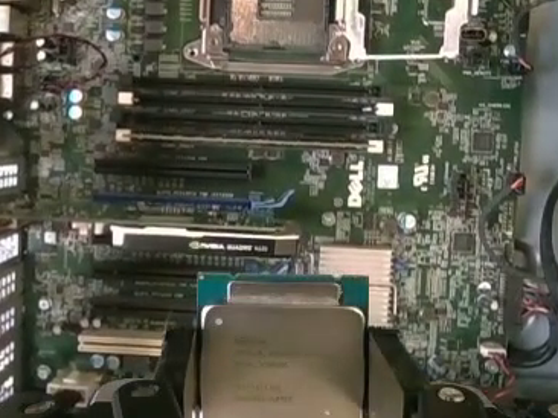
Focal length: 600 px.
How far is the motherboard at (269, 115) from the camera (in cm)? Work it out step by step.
Real size ≈ 29.1 cm
Endpoints: (16, 115), (519, 115)
Apparent size = 519 − 16 = 503 px
Depth = focal length × real size ÷ apparent size = 600 × 29.1 ÷ 503 = 34.7 cm
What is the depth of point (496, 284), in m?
0.349
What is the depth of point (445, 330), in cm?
35.1
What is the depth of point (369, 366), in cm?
15.6
